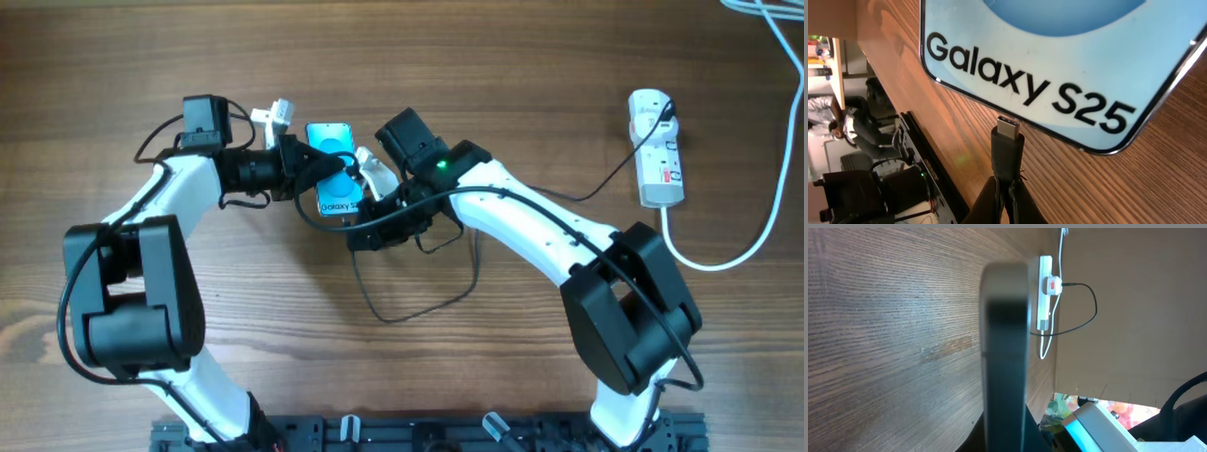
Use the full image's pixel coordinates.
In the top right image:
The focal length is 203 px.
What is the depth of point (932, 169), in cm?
34.2
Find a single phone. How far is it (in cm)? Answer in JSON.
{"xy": [1057, 56], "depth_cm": 5.0}
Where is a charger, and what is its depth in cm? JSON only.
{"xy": [1008, 146], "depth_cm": 8.3}
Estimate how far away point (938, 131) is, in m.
0.345
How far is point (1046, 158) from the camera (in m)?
0.194
